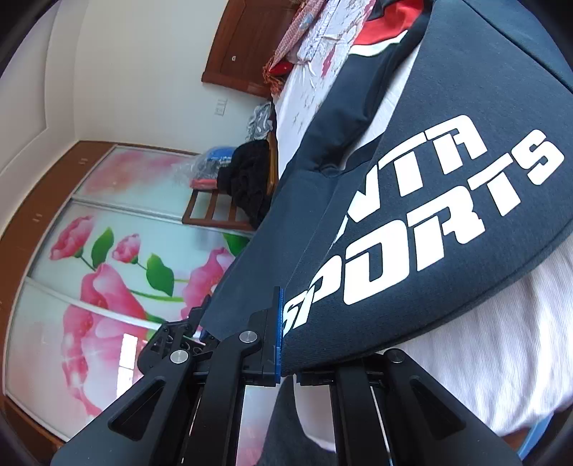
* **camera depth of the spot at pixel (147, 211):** 1.39 meters
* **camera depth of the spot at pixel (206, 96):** 1.56 meters
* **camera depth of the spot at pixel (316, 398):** 0.24 meters
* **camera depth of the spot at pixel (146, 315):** 0.99 meters
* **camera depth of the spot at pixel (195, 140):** 1.89 meters
